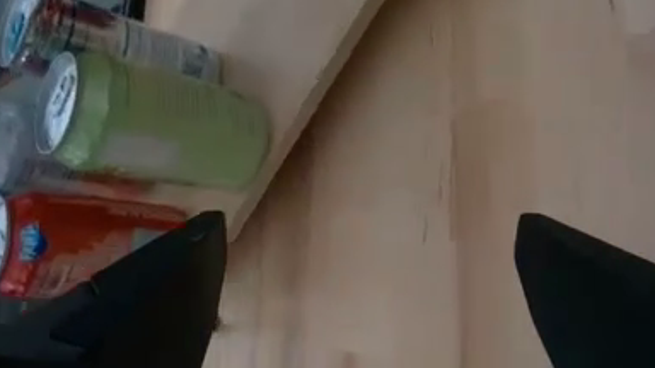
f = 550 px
Report the point-to-point distance between the point at <609, 161> and the point at <36, 273>. Give it in m. 0.299 m
How far from the camera would you say the point at <609, 161> is, in m? 0.247 m
How far is the point at <434, 63> from me, looking through this camera, in m? 0.320 m
Estimate how far from the lens the point at <205, 72> is. Give it in m. 0.382 m
